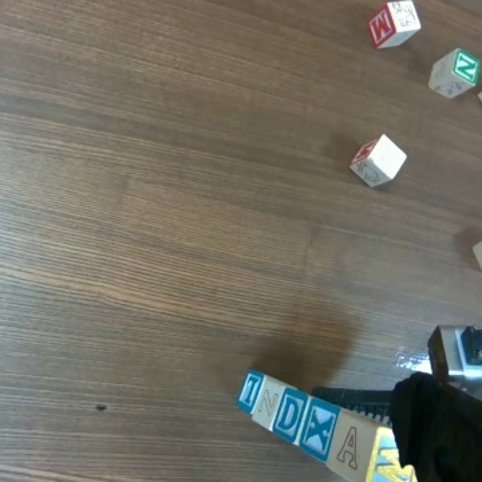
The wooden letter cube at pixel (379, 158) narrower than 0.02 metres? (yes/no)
no

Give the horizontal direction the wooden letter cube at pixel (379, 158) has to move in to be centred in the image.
left

